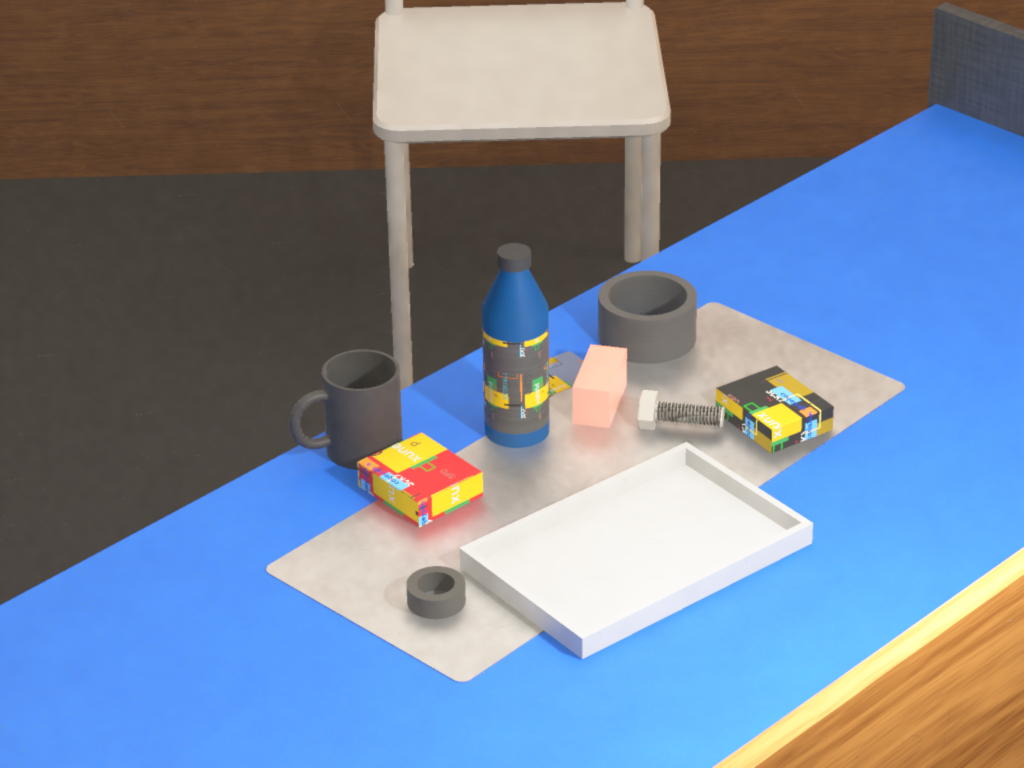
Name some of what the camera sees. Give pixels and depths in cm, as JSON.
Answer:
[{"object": "box", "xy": [775, 409], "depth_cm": 259.9}, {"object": "block", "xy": [599, 386], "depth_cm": 261.3}]

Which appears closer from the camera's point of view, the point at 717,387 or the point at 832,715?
the point at 832,715

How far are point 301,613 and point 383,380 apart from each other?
288mm

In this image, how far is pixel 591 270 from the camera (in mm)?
4729

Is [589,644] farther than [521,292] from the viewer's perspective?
No

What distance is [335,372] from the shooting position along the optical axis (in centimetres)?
258.7

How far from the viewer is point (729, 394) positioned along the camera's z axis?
2.622 meters

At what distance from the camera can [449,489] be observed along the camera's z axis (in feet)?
8.207

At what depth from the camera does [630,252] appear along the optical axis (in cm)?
473.9

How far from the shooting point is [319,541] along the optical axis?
2.481 metres

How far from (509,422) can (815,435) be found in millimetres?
281

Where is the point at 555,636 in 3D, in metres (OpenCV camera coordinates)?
(0.036, 0.208, 2.356)

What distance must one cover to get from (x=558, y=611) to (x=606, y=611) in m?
0.040

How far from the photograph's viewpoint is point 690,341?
2733 mm

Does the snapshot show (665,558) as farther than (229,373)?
No

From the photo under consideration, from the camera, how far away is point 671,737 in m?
2.250

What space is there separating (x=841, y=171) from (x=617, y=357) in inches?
19.99

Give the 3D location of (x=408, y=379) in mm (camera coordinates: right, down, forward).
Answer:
(-160, -7, 4413)
